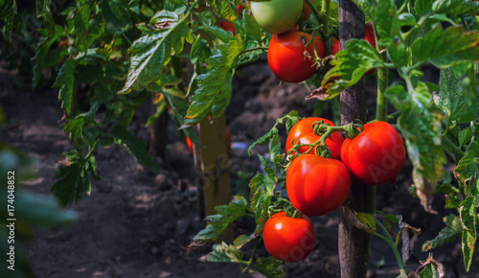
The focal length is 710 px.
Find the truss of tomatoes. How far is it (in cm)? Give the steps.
Location: (329, 180)
Endpoints: (265, 245), (386, 123)
Size in pixels = sqrt((386 - 265)**2 + (245 - 123)**2) = 172 px
Actual size ~ 20.5 cm
Depth = focal length * actual size / size in pixels = 710 * 20.5 / 172 = 84.6 cm
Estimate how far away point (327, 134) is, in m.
0.850
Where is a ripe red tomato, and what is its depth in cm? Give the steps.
Location: (317, 184)
Endpoints: (286, 180), (350, 188)
Size in pixels = sqrt((350 - 286)**2 + (188 - 180)**2) = 64 px
Actual size ~ 7.6 cm
Depth = focal length * actual size / size in pixels = 710 * 7.6 / 64 = 84.3 cm
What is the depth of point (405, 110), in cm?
67.6
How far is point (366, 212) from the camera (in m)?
0.907
